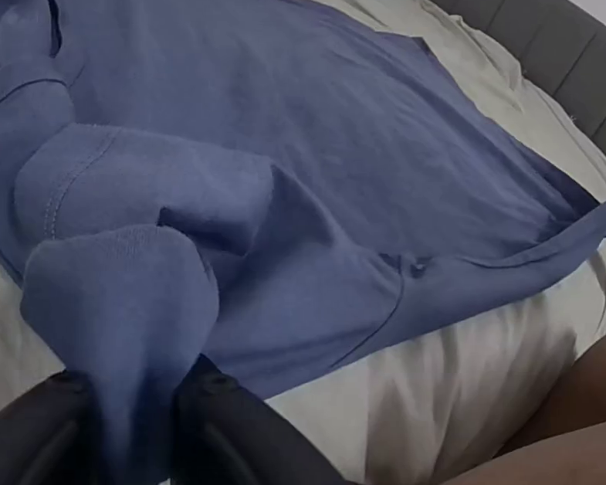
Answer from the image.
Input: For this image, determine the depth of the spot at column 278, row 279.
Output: About 17.2 centimeters
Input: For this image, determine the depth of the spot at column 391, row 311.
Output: About 21.4 centimeters
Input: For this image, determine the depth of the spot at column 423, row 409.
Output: About 21.5 centimeters
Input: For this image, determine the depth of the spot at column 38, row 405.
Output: About 7.5 centimeters
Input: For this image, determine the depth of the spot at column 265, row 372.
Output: About 16.5 centimeters
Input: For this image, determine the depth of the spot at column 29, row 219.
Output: About 12.8 centimeters
